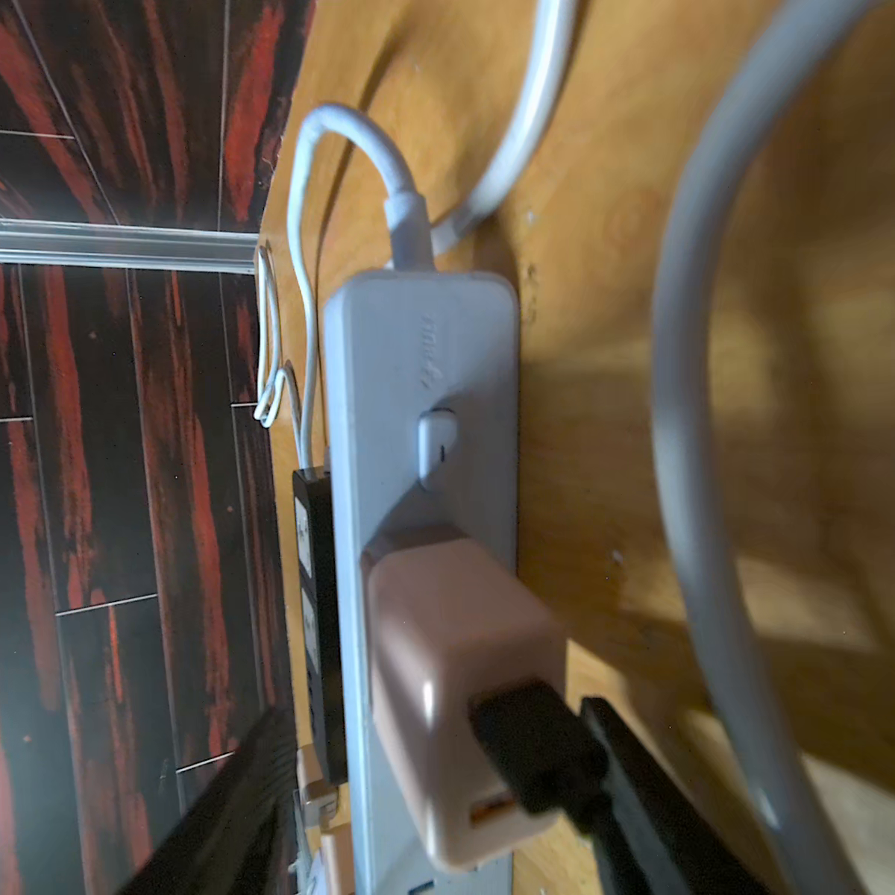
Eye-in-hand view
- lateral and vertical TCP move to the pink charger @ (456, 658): 0.004 m to the right, 0.028 m up
